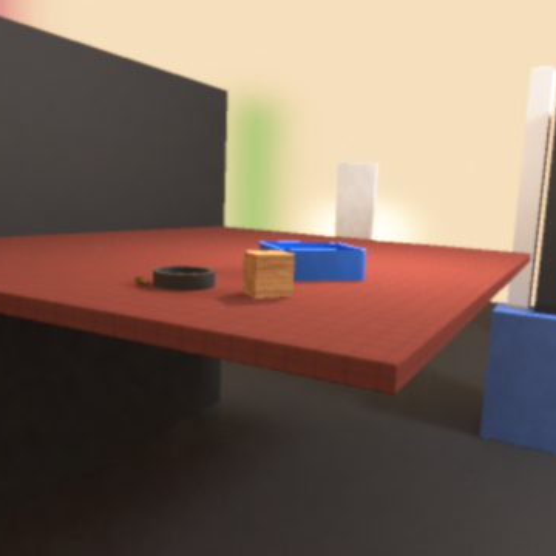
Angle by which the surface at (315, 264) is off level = 90°
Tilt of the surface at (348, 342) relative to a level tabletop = 0°
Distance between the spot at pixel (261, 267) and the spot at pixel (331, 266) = 22.1 cm
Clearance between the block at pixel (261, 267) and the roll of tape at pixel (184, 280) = 5.4 cm
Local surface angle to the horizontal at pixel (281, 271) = 90°
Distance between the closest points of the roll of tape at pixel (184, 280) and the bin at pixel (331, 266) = 12.2 cm
